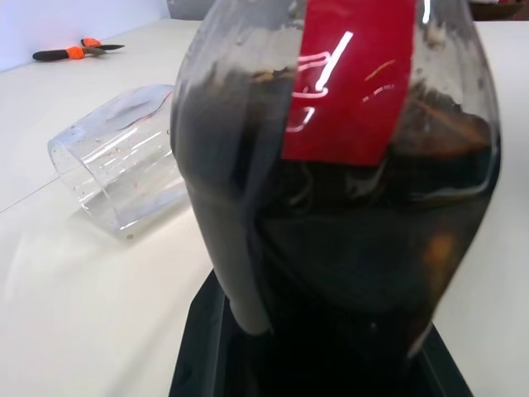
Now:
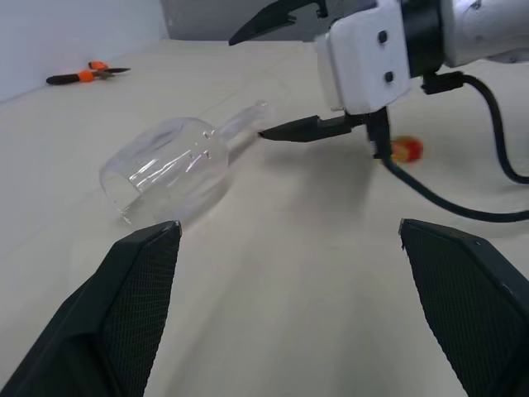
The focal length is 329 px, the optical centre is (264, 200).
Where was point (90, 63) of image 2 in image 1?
[83, 39]
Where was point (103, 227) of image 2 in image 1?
[66, 219]
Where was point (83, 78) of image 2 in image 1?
[72, 54]
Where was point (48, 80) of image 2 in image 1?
[34, 56]
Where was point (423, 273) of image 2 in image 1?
on the gripper
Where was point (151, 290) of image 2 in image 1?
on the gripper
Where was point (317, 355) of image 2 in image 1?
out of view
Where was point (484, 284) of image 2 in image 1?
on the gripper
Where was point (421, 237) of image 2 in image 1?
on the gripper
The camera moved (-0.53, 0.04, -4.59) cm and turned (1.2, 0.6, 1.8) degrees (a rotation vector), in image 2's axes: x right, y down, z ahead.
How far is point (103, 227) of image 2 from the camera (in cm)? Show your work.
Match in image 1: (66, 219)
Lens distortion: small
Corrected for the turn = (66, 219) rotated by (-1.2, -0.6, -1.8) degrees = (62, 232)
Disparity in x = 62 - 103 = -41 px
Pixels from centre = 62 - 264 = -202 px
Depth = (focal length * move right - pixels from centre * move ahead) / disparity = (329 * (-0.53) - (-202) * (-4.59)) / (-41) = (-174.37 - 927.18) / (-41) = -1101.55 / (-41) = 26.9 cm
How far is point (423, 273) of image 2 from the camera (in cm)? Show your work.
Match in image 1: it moves with the camera, so can't triangulate
Depth by eye ≈ 9.0 cm
